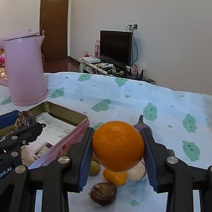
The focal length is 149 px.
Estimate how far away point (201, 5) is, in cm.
101.5
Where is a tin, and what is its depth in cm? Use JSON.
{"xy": [66, 139], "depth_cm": 25.0}
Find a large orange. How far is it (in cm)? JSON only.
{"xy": [118, 146], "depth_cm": 9.3}
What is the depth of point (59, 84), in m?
0.517
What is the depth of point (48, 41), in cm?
384.9
